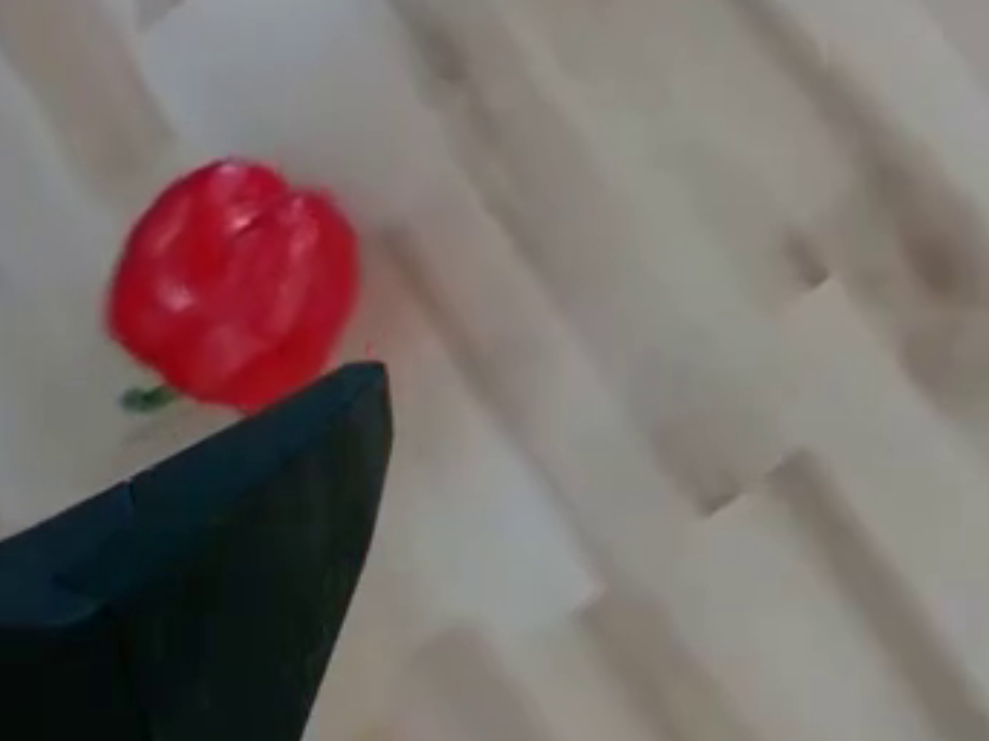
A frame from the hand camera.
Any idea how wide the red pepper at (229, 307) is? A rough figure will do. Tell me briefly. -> Around 70 millimetres, I'd say.
